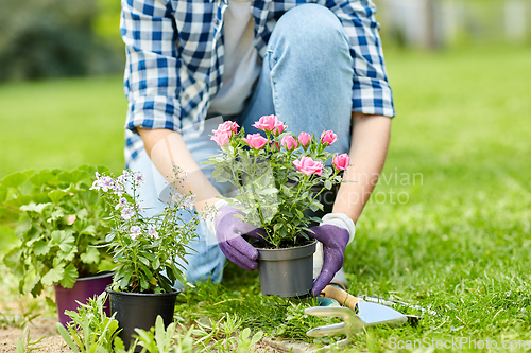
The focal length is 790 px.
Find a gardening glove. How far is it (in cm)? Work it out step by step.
Position in the image: (330, 247)
Edge pixels: (314, 296), (340, 213)
Span in pixels = √((340 − 314)² + (296 − 213)²) = 87 px
Actual span ≈ 17.2 cm
Depth = focal length × actual span ÷ span in pixels = 790 × 17.2 ÷ 87 = 156.2 cm
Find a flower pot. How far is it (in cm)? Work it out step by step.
Position in the image: (140, 311)
Edge pixels: (115, 316), (174, 303)
Span in pixels = √((174 − 115)² + (316 − 303)²) = 60 px
Actual span ≈ 11.4 cm
Depth = focal length × actual span ÷ span in pixels = 790 × 11.4 ÷ 60 = 150.1 cm
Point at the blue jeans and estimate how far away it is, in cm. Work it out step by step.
Position in the image: (281, 93)
Edge pixels: (175, 284), (341, 25)
Span in pixels = √((341 − 175)² + (284 − 25)²) = 308 px
Actual span ≈ 67.3 cm
Depth = focal length × actual span ÷ span in pixels = 790 × 67.3 ÷ 308 = 172.6 cm
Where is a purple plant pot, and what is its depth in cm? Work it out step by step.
Position in the image: (81, 294)
Edge pixels: (57, 306), (114, 274)
Span in pixels = √((114 − 57)² + (306 − 274)²) = 65 px
Actual span ≈ 13.9 cm
Depth = focal length × actual span ÷ span in pixels = 790 × 13.9 ÷ 65 = 168.9 cm
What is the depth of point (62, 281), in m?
1.644
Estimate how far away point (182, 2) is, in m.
1.752
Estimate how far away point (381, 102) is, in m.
1.786
